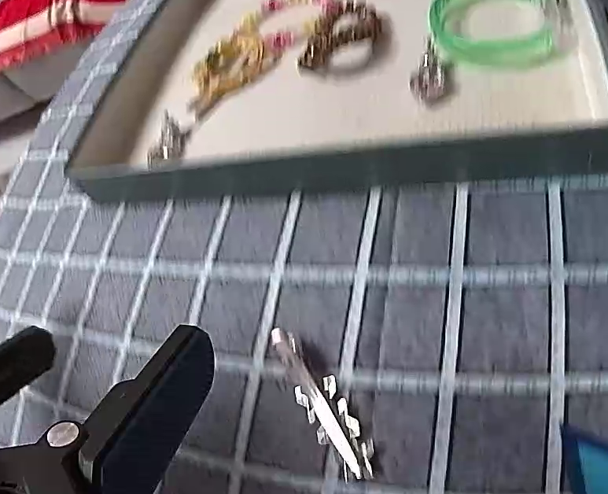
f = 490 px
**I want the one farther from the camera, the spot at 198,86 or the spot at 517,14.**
spot at 198,86

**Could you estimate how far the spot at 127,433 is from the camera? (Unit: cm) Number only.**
7.9

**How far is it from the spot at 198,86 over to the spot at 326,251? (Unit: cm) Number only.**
16.1

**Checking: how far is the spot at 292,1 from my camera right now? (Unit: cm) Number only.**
30.9

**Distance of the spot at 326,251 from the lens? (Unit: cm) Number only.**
21.0

